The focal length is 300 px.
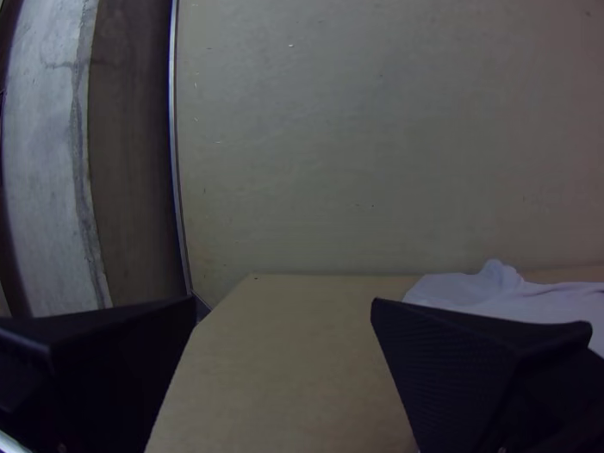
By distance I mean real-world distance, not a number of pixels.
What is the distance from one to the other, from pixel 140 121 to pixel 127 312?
0.619m

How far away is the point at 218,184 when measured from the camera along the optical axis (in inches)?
23.85

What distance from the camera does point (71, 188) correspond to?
0.427 m

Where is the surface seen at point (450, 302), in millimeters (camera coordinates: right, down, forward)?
(218, 110, 387)

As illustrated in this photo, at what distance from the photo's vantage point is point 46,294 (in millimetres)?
513

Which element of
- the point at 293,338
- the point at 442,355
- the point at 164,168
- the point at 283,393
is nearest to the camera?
the point at 442,355

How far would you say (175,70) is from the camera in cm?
56.6

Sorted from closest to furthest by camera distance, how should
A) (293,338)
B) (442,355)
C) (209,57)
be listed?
(442,355), (293,338), (209,57)

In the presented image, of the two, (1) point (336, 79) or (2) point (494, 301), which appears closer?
(2) point (494, 301)

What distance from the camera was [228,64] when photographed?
547 millimetres

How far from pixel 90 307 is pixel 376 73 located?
73.8cm

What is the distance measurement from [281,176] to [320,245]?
0.519 feet

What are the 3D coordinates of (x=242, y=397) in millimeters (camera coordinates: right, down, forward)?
(-56, 168, 253)

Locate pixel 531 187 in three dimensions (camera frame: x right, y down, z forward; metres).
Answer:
(0.479, -0.082, 0.481)

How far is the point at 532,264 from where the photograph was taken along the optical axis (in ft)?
1.657

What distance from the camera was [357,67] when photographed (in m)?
0.509

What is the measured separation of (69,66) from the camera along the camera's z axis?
0.373 metres

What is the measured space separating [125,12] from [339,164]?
0.582m

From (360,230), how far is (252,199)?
0.739ft

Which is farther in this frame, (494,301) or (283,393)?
(494,301)

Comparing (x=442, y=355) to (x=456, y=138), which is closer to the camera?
(x=442, y=355)

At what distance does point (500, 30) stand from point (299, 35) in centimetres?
44.3

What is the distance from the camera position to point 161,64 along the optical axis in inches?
22.98
